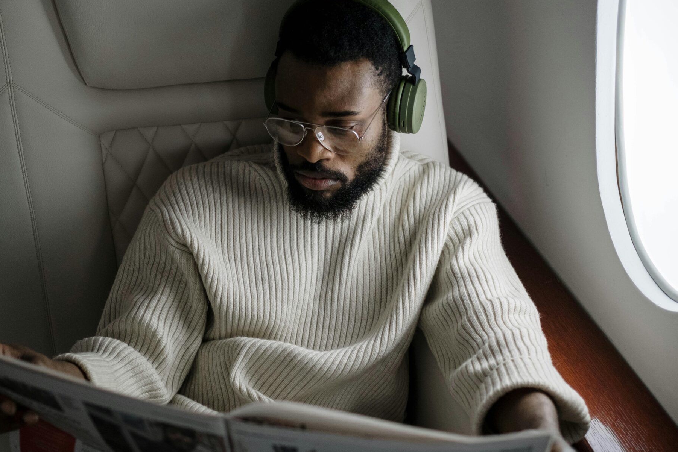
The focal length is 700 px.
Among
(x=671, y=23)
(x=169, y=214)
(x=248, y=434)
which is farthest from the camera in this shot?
(x=169, y=214)

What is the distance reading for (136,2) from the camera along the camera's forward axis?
1.29 metres

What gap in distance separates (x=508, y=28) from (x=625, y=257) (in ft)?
1.98

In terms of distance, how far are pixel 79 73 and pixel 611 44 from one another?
995 mm

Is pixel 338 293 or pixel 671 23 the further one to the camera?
pixel 338 293

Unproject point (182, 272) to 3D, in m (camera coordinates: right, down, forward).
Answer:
(-0.29, 0.09, 1.30)

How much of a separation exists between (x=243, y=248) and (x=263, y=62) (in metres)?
0.37

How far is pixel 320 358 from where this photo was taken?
126 cm

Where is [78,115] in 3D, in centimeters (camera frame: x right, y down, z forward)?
(-52, -22, 140)

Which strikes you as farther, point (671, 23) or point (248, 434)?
point (671, 23)

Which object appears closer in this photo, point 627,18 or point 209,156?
point 627,18

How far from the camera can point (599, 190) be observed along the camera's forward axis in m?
1.36

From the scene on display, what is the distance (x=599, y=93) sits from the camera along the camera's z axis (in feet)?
4.26

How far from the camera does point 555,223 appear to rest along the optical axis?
5.21 ft

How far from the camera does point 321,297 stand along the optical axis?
1327 mm

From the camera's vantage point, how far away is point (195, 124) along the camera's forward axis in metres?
1.47

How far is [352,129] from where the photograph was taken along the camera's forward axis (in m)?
1.23

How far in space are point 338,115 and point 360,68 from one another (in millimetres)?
87

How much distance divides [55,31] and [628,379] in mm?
1274

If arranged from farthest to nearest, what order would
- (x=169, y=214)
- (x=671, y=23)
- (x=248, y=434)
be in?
(x=169, y=214)
(x=671, y=23)
(x=248, y=434)

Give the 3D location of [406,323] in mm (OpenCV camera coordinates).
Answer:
(121, 175, 1257)

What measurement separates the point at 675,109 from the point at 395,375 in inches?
26.3

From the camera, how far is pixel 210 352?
4.33 feet
